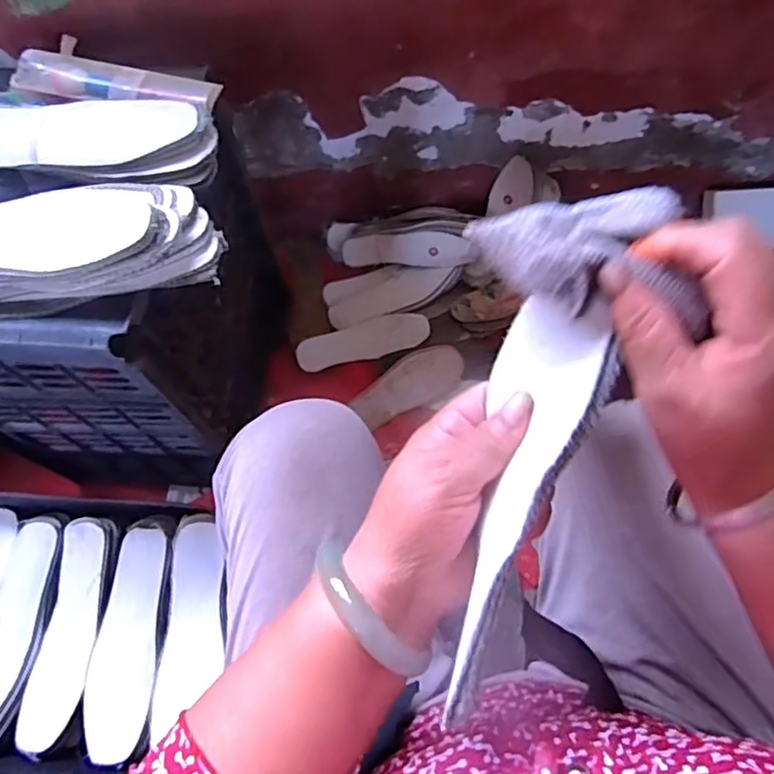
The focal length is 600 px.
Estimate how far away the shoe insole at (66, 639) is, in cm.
66.4
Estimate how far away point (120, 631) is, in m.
0.65
